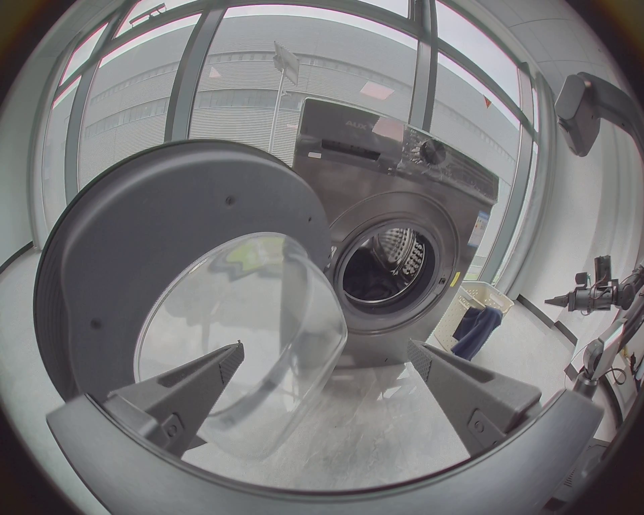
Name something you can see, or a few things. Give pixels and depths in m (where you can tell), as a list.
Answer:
- grey metal front-loading washing machine (402, 201): 0.373 m
- clear domed window (201, 282)

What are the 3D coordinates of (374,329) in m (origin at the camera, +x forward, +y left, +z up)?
(0.548, -0.177, -0.244)

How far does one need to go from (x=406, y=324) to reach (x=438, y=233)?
33.1cm

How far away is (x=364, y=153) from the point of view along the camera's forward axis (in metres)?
0.315

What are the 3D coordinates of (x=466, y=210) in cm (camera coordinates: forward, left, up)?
(38.6, -39.8, 12.8)

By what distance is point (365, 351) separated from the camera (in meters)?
0.591

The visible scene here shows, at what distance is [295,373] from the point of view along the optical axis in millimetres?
282

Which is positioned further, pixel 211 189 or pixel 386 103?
pixel 386 103

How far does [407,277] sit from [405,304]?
0.111 meters

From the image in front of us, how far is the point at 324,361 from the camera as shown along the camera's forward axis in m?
0.276

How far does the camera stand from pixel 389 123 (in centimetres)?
29.1

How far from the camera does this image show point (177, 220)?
0.303ft

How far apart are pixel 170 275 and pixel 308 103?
0.359 m

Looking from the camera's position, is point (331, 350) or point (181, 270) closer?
point (181, 270)

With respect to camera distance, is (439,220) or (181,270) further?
(439,220)

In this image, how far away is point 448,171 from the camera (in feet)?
1.092

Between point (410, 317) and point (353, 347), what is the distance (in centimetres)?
22.4

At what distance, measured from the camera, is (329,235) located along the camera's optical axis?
1.046 ft
